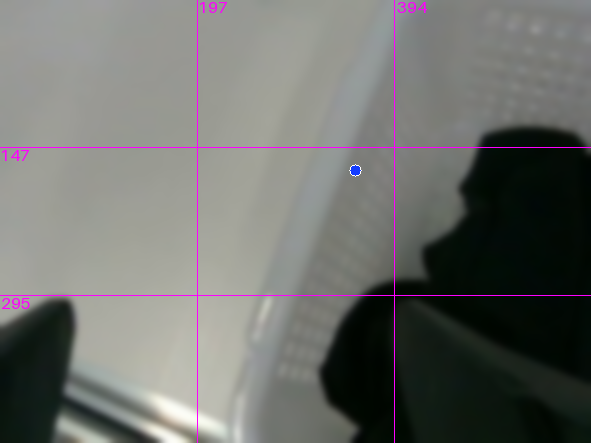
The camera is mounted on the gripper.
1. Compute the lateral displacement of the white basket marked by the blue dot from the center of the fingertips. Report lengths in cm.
right: 5.9 centimeters
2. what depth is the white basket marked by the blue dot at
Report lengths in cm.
29.2 centimeters
